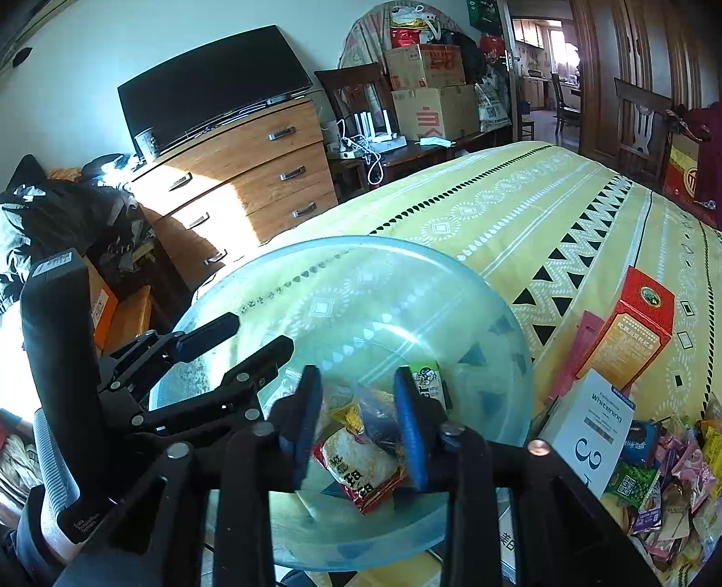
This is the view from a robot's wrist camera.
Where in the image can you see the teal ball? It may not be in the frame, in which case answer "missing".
missing
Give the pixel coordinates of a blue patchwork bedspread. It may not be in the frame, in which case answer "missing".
missing
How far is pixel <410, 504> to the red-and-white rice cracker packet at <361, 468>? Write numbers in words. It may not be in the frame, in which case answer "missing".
Sixty-one millimetres.
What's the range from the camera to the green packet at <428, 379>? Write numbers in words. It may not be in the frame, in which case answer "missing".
Three hundred four millimetres.
